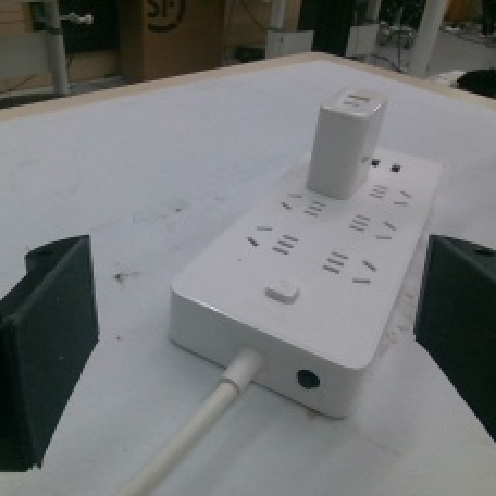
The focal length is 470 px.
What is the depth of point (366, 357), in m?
0.173
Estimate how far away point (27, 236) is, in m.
0.273
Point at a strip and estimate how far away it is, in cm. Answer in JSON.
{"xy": [320, 262], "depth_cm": 21.9}
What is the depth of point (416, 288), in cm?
25.5
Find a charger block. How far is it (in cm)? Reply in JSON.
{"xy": [344, 140], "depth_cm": 25.1}
